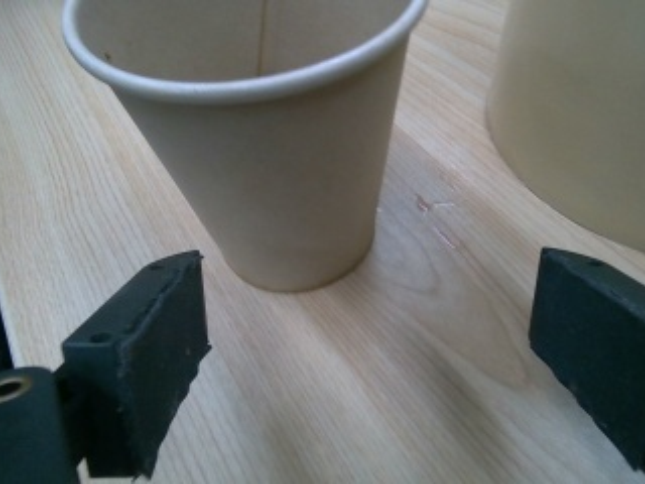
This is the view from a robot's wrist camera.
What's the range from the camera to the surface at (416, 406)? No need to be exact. 12 cm
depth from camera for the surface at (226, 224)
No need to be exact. 11 cm
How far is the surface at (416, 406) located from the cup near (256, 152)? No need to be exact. 8 cm
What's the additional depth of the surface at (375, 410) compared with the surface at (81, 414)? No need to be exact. 6 cm
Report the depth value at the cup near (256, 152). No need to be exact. 8 cm
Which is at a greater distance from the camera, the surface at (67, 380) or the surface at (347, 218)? the surface at (347, 218)
